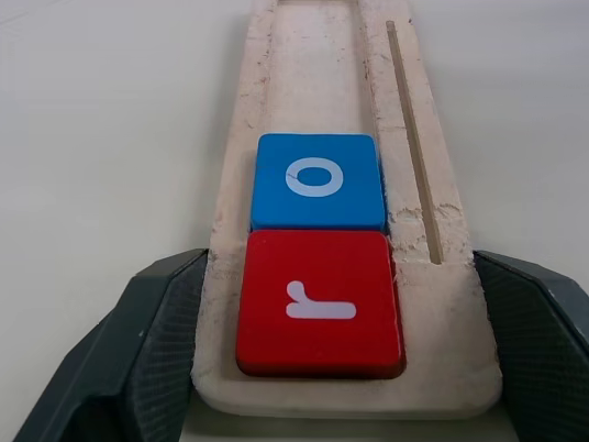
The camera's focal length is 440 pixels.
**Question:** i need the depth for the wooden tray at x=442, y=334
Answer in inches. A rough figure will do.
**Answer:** ~3 in

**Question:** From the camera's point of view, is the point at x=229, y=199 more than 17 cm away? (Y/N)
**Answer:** N

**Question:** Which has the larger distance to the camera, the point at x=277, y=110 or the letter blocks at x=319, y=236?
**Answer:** the point at x=277, y=110

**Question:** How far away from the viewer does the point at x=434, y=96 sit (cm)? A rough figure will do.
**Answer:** ~15 cm

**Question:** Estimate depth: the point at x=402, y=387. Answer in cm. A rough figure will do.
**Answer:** ~8 cm

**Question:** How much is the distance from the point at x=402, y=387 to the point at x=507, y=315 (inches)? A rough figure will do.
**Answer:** ~1 in

